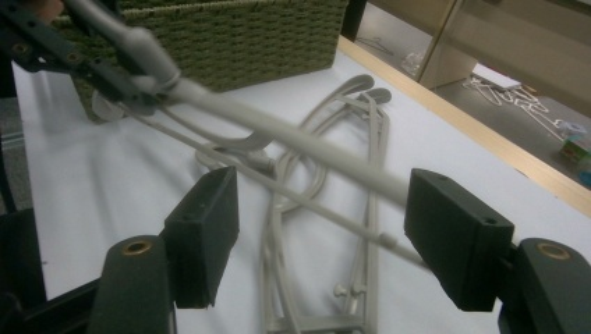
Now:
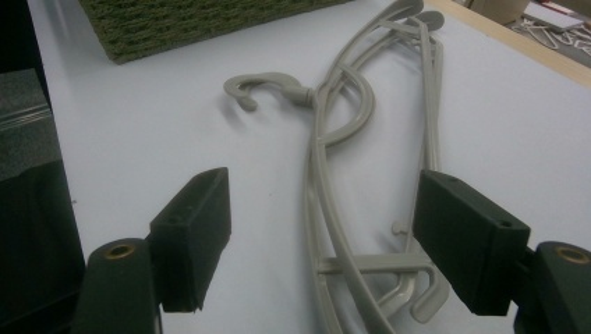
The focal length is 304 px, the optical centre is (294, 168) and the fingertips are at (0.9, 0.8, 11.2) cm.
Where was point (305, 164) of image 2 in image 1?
[263, 229]
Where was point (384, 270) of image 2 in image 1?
[325, 330]
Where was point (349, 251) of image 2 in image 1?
[295, 312]
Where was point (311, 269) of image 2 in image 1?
[262, 328]
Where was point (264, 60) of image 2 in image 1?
[233, 127]
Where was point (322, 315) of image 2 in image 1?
out of view
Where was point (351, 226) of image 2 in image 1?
[300, 287]
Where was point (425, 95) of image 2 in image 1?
[370, 164]
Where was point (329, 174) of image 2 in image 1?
[284, 239]
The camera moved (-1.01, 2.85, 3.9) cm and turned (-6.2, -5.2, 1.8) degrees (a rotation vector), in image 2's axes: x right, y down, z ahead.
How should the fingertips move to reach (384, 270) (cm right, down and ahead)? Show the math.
Same point in image 1: (325, 330)
Lens distortion: small
Without the rotation = (325, 330) rotated by (6.2, 5.2, -1.8) degrees = (355, 290)
Disparity in x = 355 - 384 = -29 px
Pixels from centre = 355 - 294 = 61 px
Depth = (focal length * move right - pixels from centre * move ahead) / disparity = (304 * (-1.01) - 61 * 3.9) / (-29) = (-307.04 - 237.9) / (-29) = -544.94 / (-29) = 18.8 cm
Right of the camera = (x - centre x) * depth / focal length = (384 - 294) * 18.8 / 304 = 5.6 cm
Down from the camera = (y - centre y) * depth / focal length = (270 - 168) * 18.8 / 304 = 6.3 cm
From the fingertips = (right, down, depth) - fingertips = (5.6, 6.3, 18.8) - (0.9, 0.8, 11.2) = (4.7, 5.5, 7.6) cm
Would closing now pinch that exact spot? no
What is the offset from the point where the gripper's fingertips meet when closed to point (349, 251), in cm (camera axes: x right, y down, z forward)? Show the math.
Same point in image 1: (295, 312)
Lens distortion: small
Without the rotation = (295, 312) rotated by (6.2, 5.2, -1.8) degrees = (326, 274)
Disparity in x = 326 - 349 = -23 px
Pixels from centre = 326 - 294 = 32 px
Depth = (focal length * move right - pixels from centre * move ahead) / disparity = (304 * (-1.01) - 32 * 3.9) / (-23) = (-307.04 - 124.8) / (-23) = -431.84 / (-23) = 18.8 cm
Right of the camera = (x - centre x) * depth / focal length = (349 - 294) * 18.8 / 304 = 3.4 cm
Down from the camera = (y - centre y) * depth / focal length = (251 - 168) * 18.8 / 304 = 5.1 cm
From the fingertips = (right, down, depth) - fingertips = (3.4, 5.1, 18.8) - (0.9, 0.8, 11.2) = (2.5, 4.3, 7.6) cm
Would closing now pinch that exact spot? no
